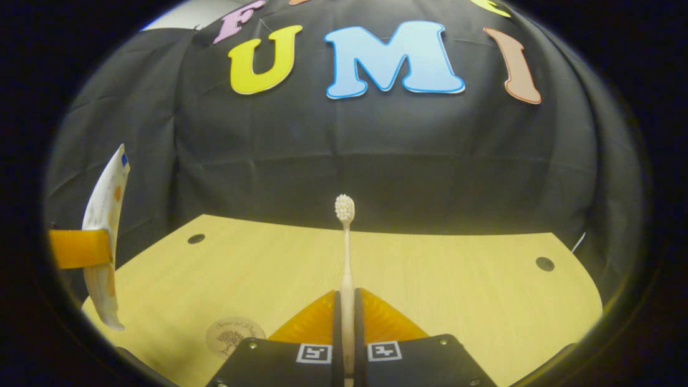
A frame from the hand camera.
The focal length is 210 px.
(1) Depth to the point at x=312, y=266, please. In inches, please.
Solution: 13.0in
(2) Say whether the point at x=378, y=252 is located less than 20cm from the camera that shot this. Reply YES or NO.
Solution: NO
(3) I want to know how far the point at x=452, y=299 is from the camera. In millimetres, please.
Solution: 223mm
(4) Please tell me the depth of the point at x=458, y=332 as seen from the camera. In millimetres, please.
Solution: 161mm
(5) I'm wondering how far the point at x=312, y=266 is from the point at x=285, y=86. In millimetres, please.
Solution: 557mm
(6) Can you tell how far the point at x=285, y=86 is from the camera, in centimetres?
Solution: 50.6cm
